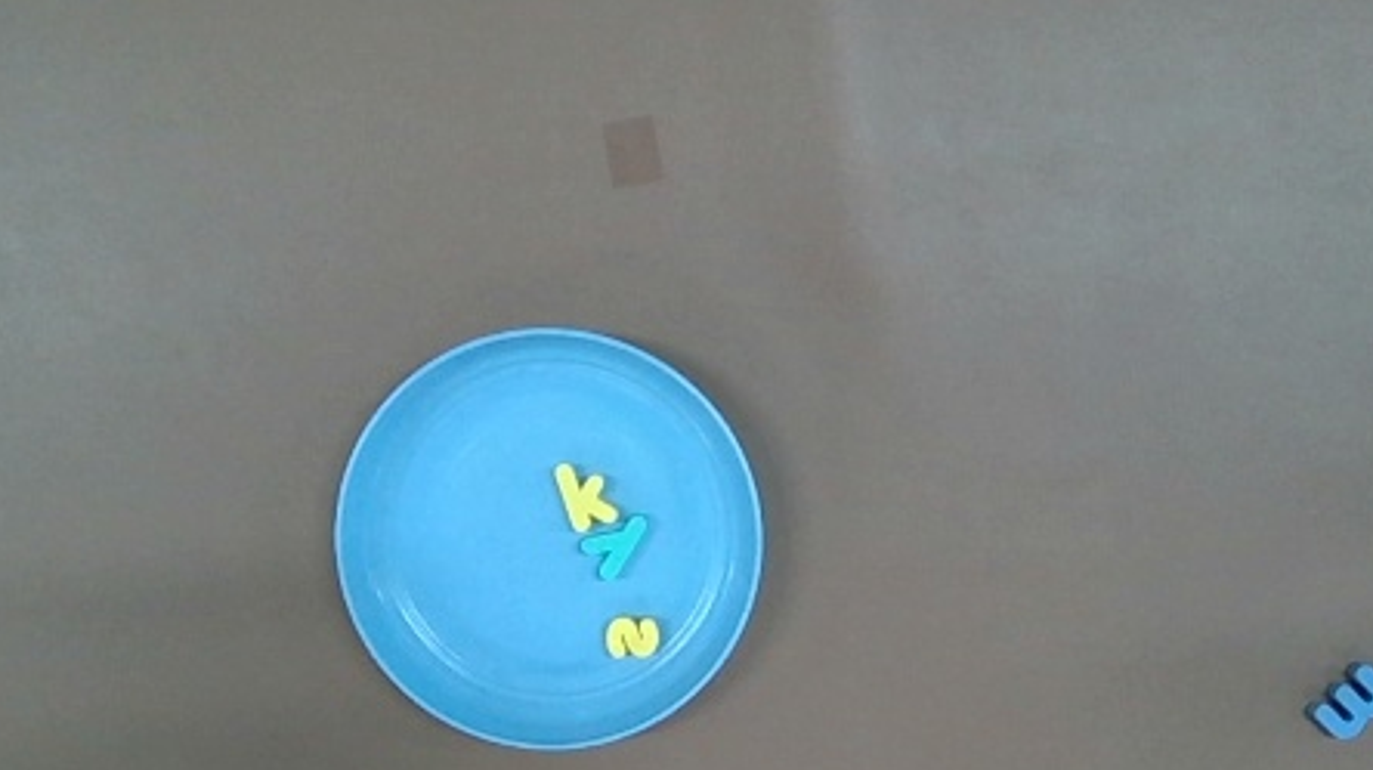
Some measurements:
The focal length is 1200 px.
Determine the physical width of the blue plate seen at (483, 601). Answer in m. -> About 0.198 m, judging by the image.
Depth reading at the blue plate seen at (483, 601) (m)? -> Depth: 0.579 m.
